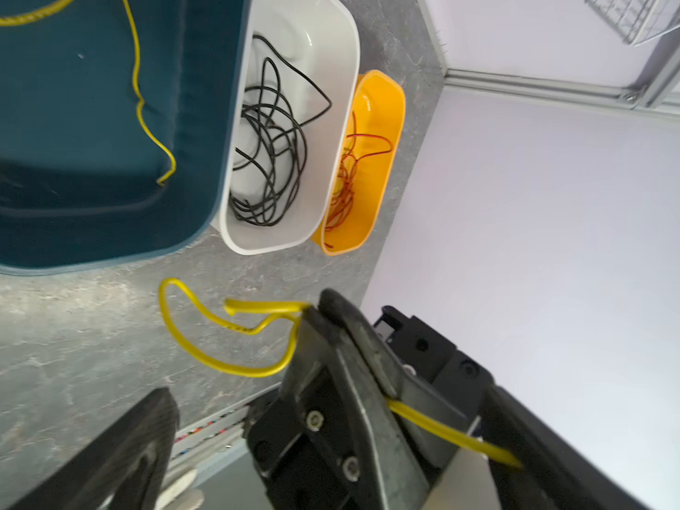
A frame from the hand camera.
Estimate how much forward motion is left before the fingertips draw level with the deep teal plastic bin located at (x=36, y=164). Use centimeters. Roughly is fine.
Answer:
About 15 centimeters.
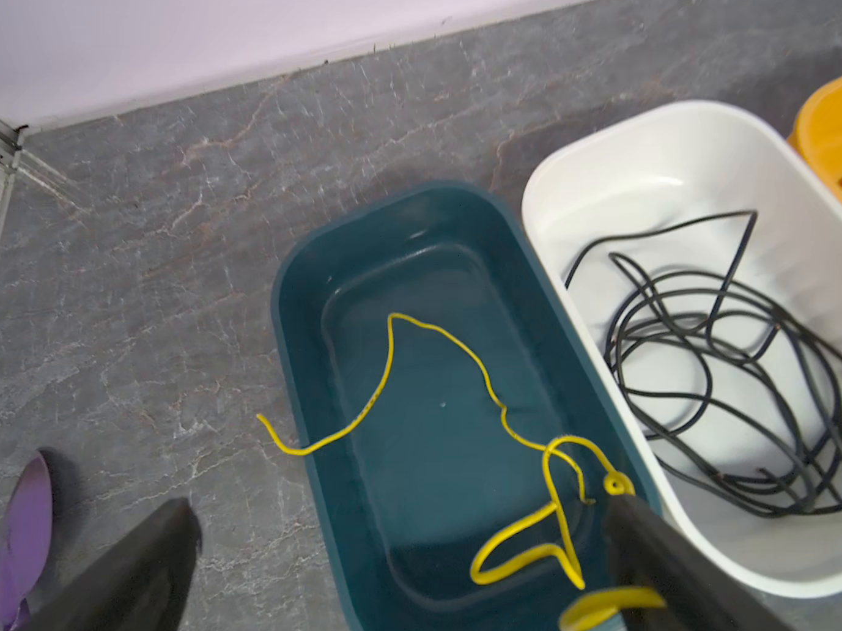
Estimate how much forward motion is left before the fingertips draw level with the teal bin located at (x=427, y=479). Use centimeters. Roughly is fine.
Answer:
About 13 centimeters.
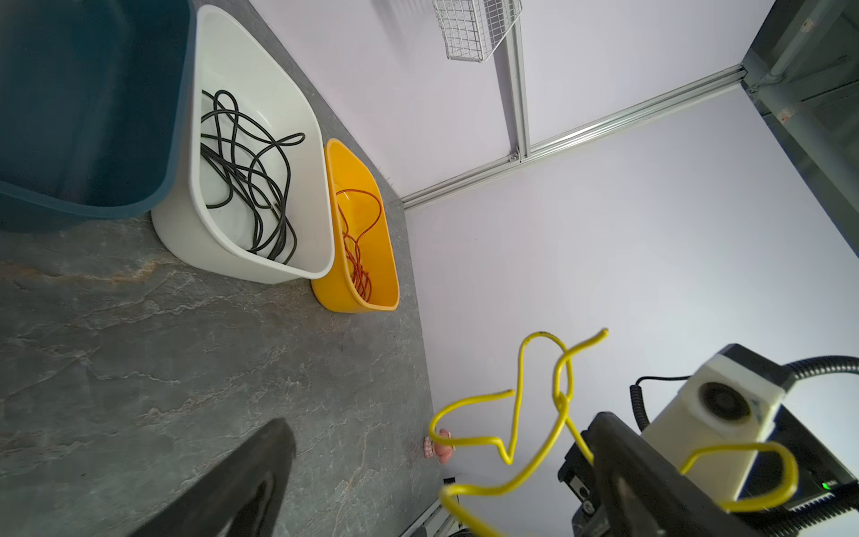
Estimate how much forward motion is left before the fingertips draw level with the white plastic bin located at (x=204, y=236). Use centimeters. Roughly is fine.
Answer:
About 15 centimeters.
